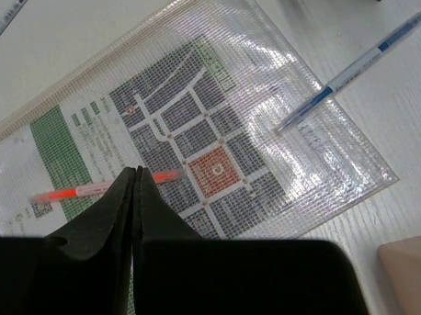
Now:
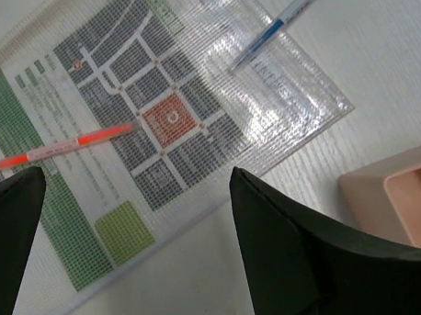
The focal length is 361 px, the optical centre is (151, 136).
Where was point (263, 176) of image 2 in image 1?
[301, 237]
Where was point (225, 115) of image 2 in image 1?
[269, 173]
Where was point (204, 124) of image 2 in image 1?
[248, 179]
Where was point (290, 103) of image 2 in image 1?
[333, 168]
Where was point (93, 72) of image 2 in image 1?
[145, 118]
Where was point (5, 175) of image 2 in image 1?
[52, 206]
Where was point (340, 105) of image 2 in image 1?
[384, 175]
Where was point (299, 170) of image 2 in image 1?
[338, 235]
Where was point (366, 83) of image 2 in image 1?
[412, 156]
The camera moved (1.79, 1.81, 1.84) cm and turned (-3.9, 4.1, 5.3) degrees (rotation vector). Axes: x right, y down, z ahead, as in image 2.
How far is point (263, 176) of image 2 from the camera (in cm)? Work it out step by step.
In image 1: (301, 237)
Lens distortion: small
Without the rotation = (301, 237) rotated by (3.9, -4.1, -5.3) degrees = (277, 196)
Disparity in y = 196 - 176 = 20 px
Pixels from centre = 196 - 136 = 60 px
Depth = (focal length × move down - pixels from centre × move ahead) / disparity = (361 × 1.81 - 60 × 1.84) / 20 = (653.41 - 110.4) / 20 = 543.01 / 20 = 27.2 cm
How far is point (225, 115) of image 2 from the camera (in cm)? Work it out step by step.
In image 1: (269, 173)
Lens distortion: small
Without the rotation = (269, 173) rotated by (3.9, -4.1, -5.3) degrees = (242, 138)
Disparity in y = 138 - 115 = 23 px
Pixels from centre = 138 - 136 = 2 px
Depth = (focal length × move down - pixels from centre × move ahead) / disparity = (361 × 1.81 - 2 × 1.84) / 23 = (653.41 - 3.68) / 23 = 649.73 / 23 = 28.2 cm
